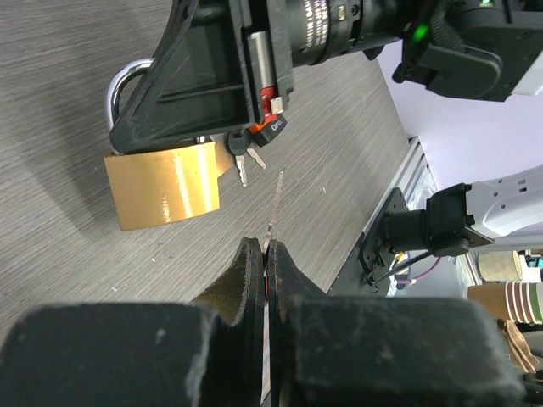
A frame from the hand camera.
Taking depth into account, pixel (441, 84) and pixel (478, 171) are 24.0 inches apart.
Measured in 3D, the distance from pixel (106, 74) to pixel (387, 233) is 17.0 inches.
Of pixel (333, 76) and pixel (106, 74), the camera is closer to pixel (106, 74).
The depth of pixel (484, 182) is 16.4 inches.
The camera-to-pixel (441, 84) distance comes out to 8.5 inches.
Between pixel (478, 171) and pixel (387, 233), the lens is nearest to pixel (387, 233).
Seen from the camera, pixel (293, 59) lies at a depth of 7.7 inches.
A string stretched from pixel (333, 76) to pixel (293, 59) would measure 13.2 inches.
